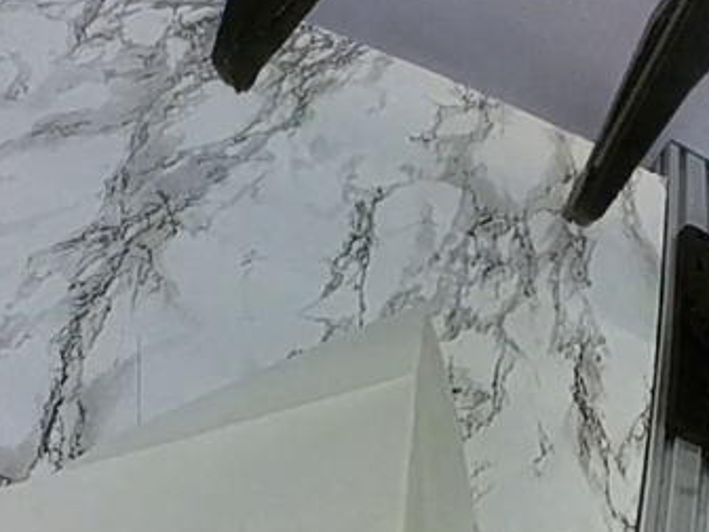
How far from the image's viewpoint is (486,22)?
1.915 ft

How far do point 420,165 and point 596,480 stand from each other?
0.25 m

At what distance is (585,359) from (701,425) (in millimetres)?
90

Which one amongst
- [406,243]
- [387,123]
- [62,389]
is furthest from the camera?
[387,123]

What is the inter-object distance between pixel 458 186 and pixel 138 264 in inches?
8.86

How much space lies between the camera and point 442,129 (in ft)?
1.75

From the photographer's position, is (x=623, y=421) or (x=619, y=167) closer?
(x=619, y=167)

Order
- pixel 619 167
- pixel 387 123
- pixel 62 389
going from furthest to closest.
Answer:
pixel 387 123
pixel 62 389
pixel 619 167

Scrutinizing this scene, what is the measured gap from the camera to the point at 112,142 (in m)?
0.46

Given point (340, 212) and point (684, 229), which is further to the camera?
point (684, 229)

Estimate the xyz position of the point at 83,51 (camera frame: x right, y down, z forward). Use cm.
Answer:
(-20.8, -16.6, 50.7)

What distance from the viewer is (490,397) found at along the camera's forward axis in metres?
0.39

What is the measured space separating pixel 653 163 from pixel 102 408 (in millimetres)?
523

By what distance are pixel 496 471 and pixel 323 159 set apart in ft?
0.78

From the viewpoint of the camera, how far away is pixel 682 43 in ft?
0.40

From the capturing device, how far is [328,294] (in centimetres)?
41.4

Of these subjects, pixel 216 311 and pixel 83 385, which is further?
pixel 216 311

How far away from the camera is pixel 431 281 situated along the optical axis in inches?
17.17

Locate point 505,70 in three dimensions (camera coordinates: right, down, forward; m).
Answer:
(0.130, -0.175, 0.608)

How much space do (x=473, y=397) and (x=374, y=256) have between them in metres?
0.11

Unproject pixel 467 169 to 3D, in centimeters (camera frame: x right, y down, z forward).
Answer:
(8.0, -7.0, 50.8)

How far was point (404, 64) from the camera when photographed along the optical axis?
57.5cm

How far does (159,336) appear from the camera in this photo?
0.37 m
